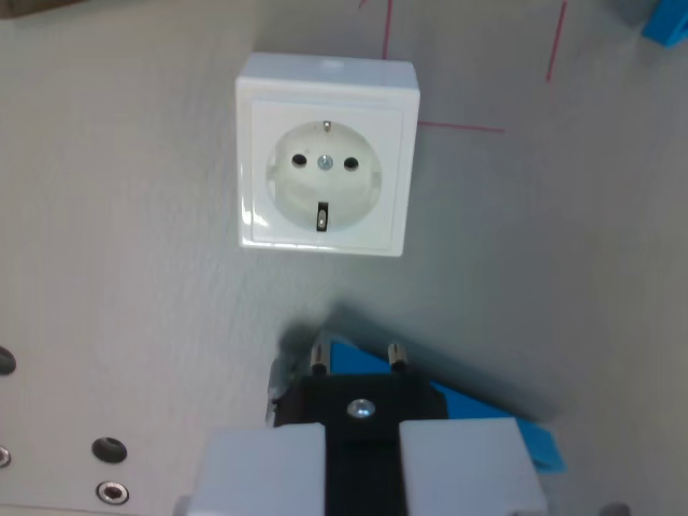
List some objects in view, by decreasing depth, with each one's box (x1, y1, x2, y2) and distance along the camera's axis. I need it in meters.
- blue plastic part: [330, 340, 567, 473]; 0.296 m
- white power socket: [236, 53, 419, 256]; 0.234 m

